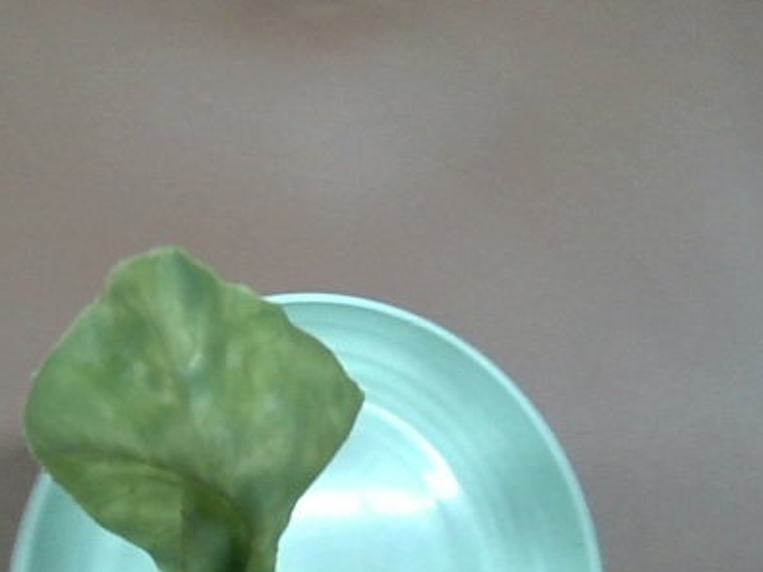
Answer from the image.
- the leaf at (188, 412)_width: 2.4 inches
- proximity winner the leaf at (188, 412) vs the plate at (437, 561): the leaf
